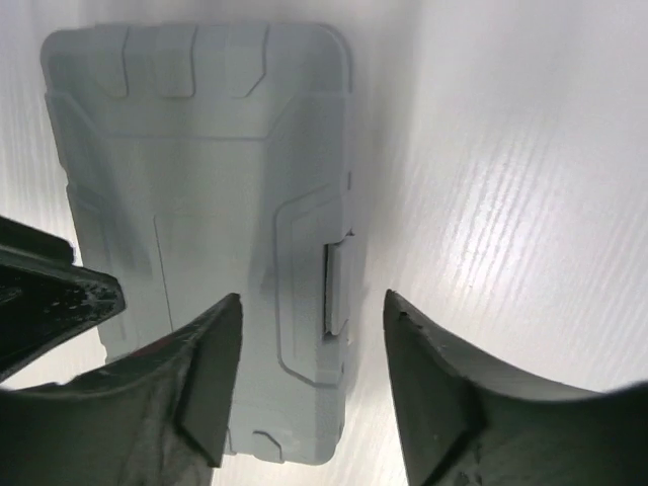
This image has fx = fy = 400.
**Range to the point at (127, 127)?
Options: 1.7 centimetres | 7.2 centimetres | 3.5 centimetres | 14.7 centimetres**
14.7 centimetres

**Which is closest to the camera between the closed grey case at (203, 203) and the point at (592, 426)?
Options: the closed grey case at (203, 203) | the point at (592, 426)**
the point at (592, 426)

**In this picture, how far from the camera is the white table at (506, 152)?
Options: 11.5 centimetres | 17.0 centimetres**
17.0 centimetres

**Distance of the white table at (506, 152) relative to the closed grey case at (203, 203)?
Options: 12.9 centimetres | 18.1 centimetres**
12.9 centimetres

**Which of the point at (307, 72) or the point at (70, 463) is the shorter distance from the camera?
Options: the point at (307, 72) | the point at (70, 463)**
the point at (70, 463)

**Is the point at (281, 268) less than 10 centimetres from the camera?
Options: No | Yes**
No

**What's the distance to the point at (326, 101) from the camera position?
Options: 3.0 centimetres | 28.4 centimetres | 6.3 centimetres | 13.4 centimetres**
13.4 centimetres

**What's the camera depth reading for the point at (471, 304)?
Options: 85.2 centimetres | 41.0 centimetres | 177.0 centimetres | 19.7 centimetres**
19.7 centimetres

